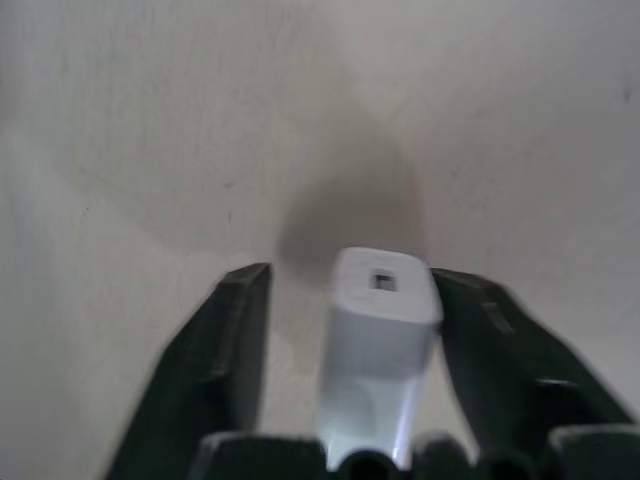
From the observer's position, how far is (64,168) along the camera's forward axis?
120 millimetres

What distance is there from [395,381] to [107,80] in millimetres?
109

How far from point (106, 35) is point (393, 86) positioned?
7.8 centimetres

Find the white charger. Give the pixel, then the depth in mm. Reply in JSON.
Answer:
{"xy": [379, 341], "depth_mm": 83}

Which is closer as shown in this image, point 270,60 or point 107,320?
point 270,60

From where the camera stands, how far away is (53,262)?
133 millimetres

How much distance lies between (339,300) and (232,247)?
0.047m

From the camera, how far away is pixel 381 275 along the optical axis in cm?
9.2

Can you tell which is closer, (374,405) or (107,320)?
(374,405)

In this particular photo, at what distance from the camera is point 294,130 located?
105mm

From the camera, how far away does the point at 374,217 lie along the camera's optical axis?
0.356ft

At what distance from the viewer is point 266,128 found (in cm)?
10.6

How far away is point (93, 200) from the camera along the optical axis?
0.401ft

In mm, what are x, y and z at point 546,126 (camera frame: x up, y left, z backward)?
(27, -56, -95)

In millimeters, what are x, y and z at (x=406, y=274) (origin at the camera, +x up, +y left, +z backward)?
(-8, -21, -93)

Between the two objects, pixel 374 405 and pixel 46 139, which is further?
pixel 46 139

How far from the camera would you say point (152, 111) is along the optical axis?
110 mm
